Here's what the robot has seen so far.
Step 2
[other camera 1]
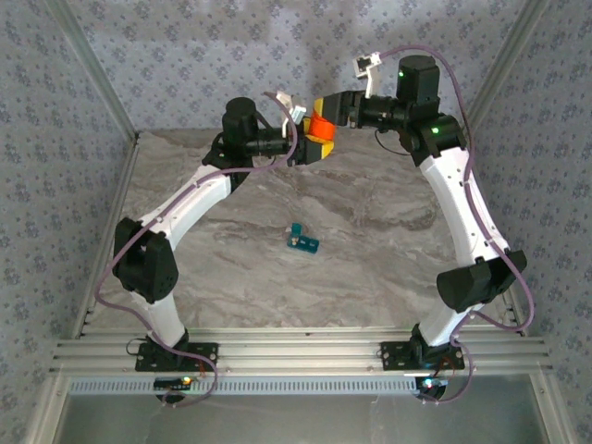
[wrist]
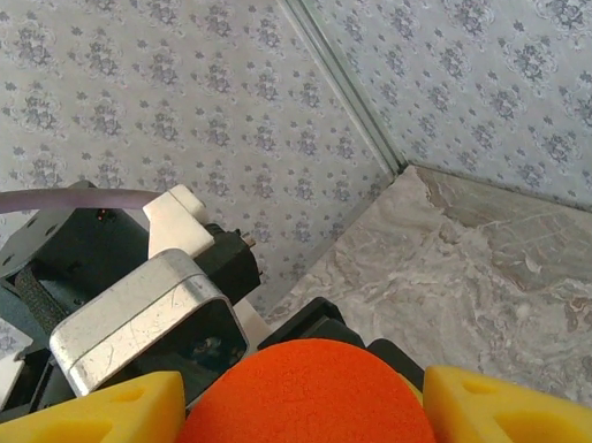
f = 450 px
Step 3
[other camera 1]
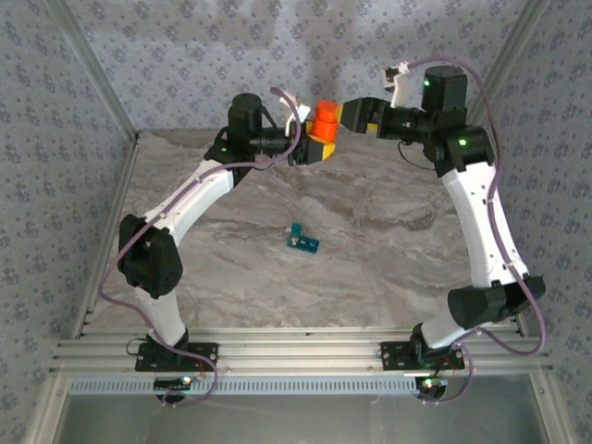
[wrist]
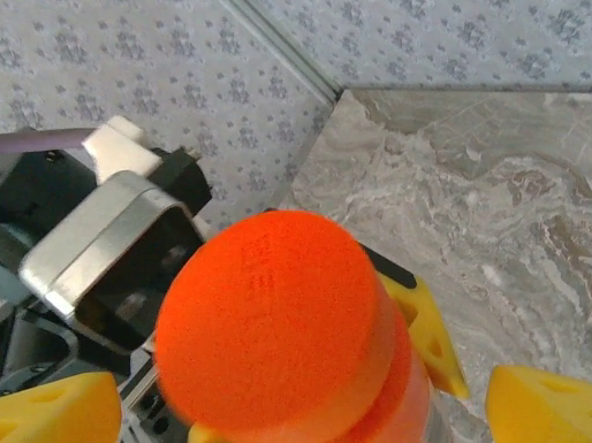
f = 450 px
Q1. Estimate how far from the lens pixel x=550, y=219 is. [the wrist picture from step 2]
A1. 62.0 centimetres.

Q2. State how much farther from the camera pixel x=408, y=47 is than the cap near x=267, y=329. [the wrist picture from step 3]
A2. 58.9 centimetres.

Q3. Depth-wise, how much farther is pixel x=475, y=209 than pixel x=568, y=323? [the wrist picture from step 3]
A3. 12.7 centimetres.

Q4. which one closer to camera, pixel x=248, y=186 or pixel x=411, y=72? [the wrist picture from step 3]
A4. Pixel x=411, y=72.

